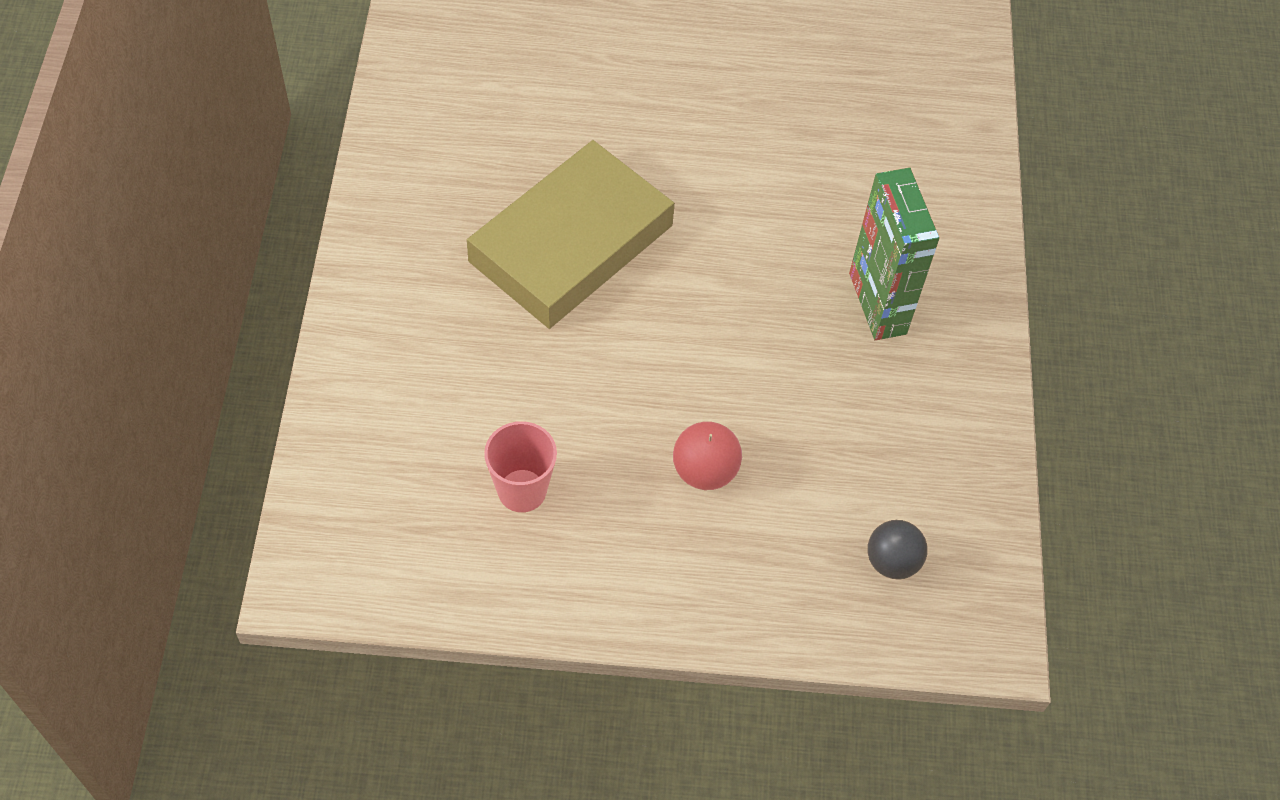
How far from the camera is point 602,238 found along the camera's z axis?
67.31 inches

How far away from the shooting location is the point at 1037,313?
251.6 cm

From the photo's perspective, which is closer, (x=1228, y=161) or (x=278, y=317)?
(x=278, y=317)

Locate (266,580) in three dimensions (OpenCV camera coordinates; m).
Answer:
(-0.353, 0.170, 1.544)

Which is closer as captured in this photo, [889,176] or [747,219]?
[889,176]

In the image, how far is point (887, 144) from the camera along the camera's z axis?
1845 millimetres

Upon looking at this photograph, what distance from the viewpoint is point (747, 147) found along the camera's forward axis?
6.016 feet

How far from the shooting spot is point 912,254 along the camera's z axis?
158.1 cm

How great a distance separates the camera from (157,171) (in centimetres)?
197.2

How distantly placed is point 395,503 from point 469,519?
0.244 ft

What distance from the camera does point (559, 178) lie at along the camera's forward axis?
1.747 m

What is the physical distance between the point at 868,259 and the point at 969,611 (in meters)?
0.374

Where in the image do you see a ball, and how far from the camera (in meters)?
(897, 549), 1.529 meters

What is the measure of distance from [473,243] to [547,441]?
26.4 cm

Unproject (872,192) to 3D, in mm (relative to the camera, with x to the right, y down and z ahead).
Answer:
(231, -206, 1624)

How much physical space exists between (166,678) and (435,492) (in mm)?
757

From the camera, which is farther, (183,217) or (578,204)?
(183,217)

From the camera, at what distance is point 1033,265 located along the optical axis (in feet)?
8.403
